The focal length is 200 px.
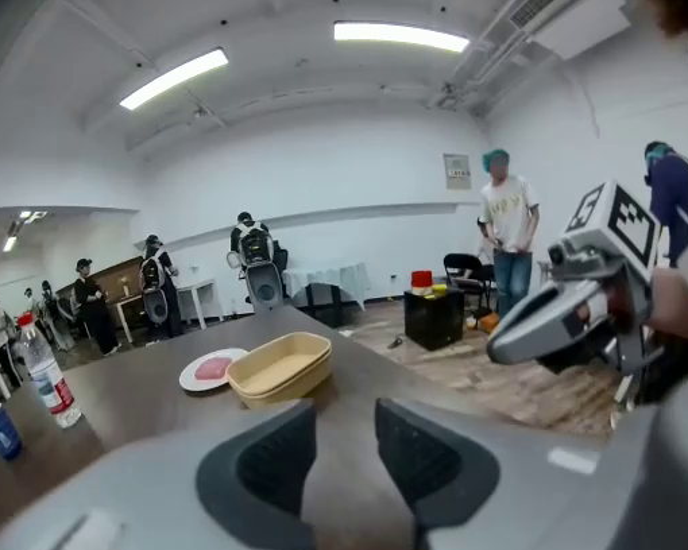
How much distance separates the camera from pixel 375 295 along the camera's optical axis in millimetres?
3144

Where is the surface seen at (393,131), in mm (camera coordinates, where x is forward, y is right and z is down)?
(2672, 709, -2112)

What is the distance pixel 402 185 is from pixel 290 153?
5.450 ft

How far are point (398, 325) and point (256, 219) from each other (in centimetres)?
247.8

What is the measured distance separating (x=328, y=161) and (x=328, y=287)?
6.068 ft

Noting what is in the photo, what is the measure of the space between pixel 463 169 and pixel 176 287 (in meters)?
4.706

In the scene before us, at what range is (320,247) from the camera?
9.919 ft

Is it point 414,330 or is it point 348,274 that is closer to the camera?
point 414,330

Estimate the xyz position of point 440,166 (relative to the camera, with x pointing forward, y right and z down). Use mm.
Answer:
(2758, 1424, -1649)

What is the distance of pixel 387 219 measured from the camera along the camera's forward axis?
2941 mm

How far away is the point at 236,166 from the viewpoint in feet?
8.948

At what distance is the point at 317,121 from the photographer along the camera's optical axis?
8.656ft

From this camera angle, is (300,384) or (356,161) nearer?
(300,384)

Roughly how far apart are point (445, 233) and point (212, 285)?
387.7cm

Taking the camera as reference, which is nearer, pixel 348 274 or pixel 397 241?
pixel 348 274

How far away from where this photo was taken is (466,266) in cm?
201.8

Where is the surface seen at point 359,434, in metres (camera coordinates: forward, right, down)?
(0.206, 0.020, 0.196)

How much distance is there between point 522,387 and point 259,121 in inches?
167.05

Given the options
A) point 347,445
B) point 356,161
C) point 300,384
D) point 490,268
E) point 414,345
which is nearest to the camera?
point 347,445

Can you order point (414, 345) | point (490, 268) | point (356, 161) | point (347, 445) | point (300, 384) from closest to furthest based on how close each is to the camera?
point (347, 445) → point (300, 384) → point (414, 345) → point (490, 268) → point (356, 161)

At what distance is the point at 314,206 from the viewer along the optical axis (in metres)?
2.867

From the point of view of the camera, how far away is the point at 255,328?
59.3 centimetres

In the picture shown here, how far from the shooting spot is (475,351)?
1.523m
